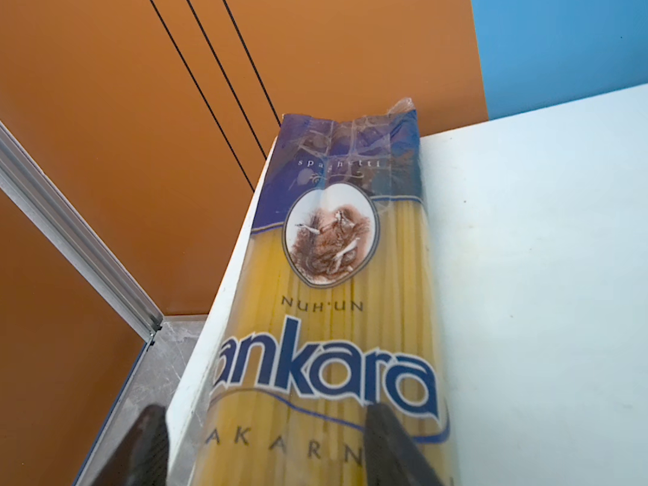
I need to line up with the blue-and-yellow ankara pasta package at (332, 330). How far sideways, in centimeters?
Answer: 1.8 centimeters to the right, more or less.
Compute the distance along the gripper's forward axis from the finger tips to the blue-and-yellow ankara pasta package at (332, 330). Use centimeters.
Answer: About 3.6 centimeters, forward only.
